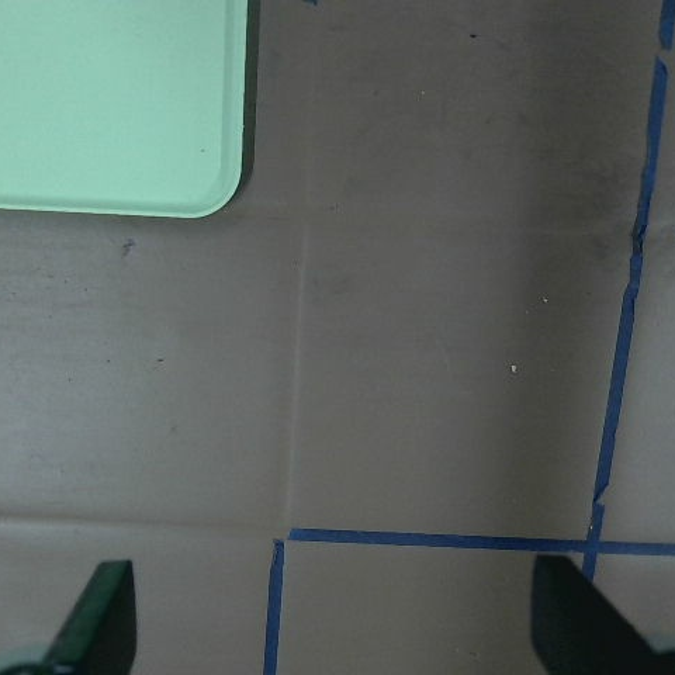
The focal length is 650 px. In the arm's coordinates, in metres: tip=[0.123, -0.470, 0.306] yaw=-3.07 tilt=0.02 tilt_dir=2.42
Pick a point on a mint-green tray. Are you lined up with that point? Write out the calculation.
Mint-green tray: pixel (99, 106)
Going straight down, the gripper lands at: (296, 370)
Error right in the picture ≈ -0.126 m
Error up in the picture ≈ 0.182 m
Picture right, in the arm's axes = (cos(yaw), sin(yaw)) = (cos(-3.07), sin(-3.07)) = (-0.997, -0.072)
Picture up, in the arm's axes = (-sin(yaw), cos(yaw)) = (0.072, -0.997)
Move = error right * picture right + error up * picture up = -0.126 * (-0.997, -0.072) + 0.182 * (0.072, -0.997) = (0.139, -0.172) m
Target = tip + move = (0.123, -0.470) + (0.139, -0.172) = (0.262, -0.642) m
Distance to move = sqrt(0.139^2 + (-0.172)^2) = 0.221 m
Lined up (within 0.02 m)? 0.221 >= 0.02, so no
